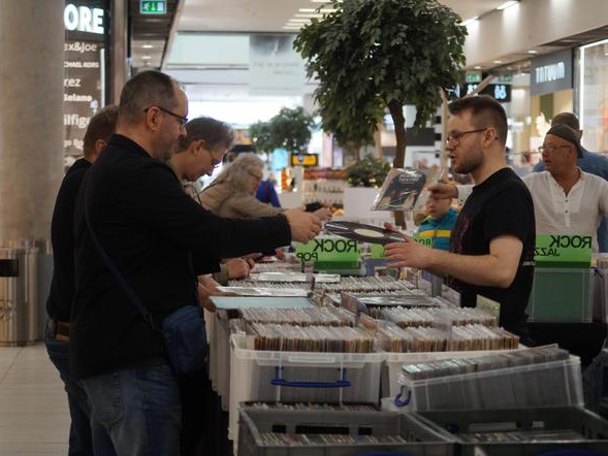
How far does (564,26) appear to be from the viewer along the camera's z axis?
1659 cm

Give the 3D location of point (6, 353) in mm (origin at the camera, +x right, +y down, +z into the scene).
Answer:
(-2555, 1078, 9048)

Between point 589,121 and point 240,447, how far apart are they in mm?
14981

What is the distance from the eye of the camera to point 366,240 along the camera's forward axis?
364 cm

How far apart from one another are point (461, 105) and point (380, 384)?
1394 millimetres

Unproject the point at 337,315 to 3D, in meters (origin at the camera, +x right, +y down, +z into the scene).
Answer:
(0.10, 0.27, 3.26)

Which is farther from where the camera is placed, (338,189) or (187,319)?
(338,189)

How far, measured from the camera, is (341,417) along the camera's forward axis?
2.48 meters

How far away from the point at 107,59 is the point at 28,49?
374 centimetres

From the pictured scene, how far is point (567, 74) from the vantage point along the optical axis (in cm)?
1761

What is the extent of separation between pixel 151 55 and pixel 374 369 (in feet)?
80.5

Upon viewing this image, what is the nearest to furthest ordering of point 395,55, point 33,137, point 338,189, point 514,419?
point 514,419 → point 395,55 → point 33,137 → point 338,189

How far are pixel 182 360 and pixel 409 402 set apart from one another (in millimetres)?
822

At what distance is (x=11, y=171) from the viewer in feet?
31.4

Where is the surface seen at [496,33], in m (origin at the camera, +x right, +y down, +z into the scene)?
(3.71, -3.76, 20.33)

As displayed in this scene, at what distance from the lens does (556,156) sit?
227 inches

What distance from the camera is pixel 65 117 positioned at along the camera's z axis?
11.7 m

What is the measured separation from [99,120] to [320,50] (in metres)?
3.19

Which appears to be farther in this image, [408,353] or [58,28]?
[58,28]

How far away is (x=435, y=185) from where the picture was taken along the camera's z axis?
457cm

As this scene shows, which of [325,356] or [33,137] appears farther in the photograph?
[33,137]

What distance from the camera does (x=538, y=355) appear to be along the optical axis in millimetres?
2590

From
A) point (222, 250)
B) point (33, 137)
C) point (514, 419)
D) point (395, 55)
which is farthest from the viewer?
point (33, 137)
